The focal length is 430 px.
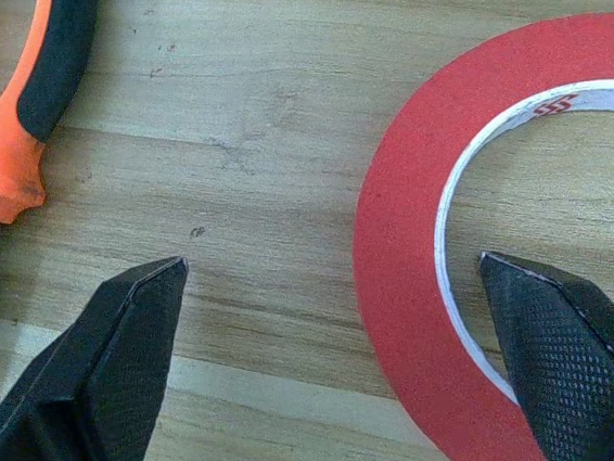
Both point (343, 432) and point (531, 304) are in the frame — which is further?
point (343, 432)

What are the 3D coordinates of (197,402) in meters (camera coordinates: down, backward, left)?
(0.046, -0.111, 0.029)

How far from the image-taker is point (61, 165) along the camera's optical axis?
124 millimetres

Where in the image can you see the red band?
(403, 260)

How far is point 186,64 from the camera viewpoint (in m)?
0.129

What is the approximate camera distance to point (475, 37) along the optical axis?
124 millimetres

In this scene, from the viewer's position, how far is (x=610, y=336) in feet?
0.213

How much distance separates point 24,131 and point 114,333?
79 mm

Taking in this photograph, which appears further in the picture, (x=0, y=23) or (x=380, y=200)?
(x=0, y=23)

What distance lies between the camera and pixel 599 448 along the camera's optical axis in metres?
0.064

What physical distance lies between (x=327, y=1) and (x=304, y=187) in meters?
0.059

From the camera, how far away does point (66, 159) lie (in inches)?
4.89

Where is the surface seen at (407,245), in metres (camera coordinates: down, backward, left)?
(0.004, -0.103, -0.024)

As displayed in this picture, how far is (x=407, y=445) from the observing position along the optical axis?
0.106 m

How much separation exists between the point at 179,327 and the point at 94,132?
0.209 feet

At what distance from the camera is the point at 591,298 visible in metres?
0.072
